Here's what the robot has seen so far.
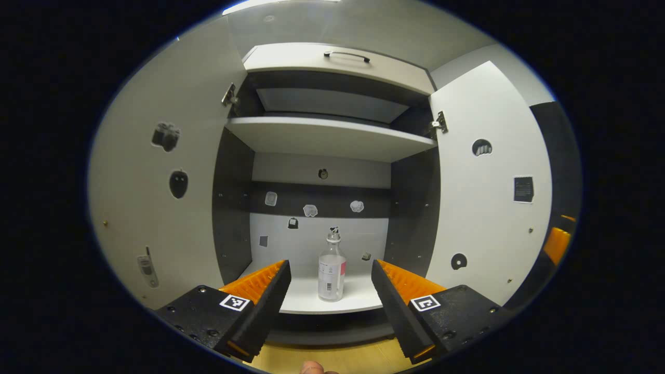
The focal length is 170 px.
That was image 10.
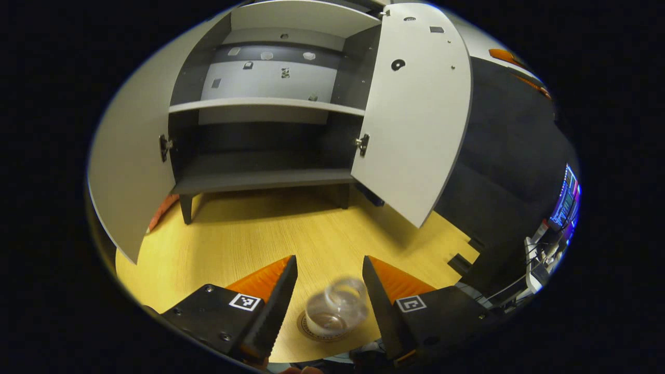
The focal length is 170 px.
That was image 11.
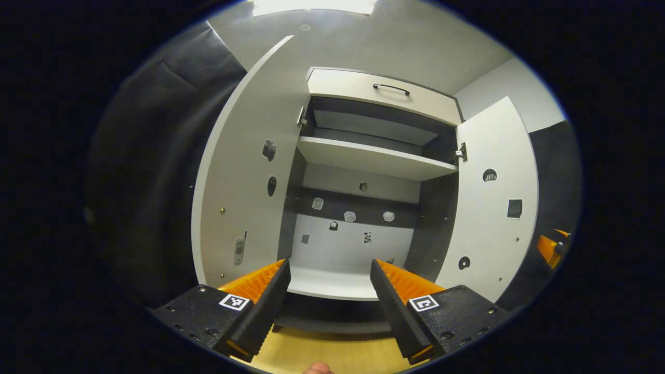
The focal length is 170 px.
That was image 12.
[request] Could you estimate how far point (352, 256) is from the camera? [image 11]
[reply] ~31.1 cm
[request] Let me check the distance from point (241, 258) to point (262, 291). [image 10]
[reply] ~39.9 cm
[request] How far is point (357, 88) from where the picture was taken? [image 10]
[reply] ~35.2 cm
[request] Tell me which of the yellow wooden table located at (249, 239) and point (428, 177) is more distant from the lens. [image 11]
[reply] the yellow wooden table located at (249, 239)
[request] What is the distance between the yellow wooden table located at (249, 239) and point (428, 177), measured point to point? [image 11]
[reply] ~36.1 cm
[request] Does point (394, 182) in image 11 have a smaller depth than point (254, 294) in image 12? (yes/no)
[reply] no
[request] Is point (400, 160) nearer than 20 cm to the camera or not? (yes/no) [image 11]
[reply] no
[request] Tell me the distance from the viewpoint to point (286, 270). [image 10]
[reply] ~13.2 cm
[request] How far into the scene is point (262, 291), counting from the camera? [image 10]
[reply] ~8.7 cm
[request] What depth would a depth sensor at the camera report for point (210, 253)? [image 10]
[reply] ~20.6 cm
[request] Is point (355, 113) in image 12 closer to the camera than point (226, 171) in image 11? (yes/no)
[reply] no
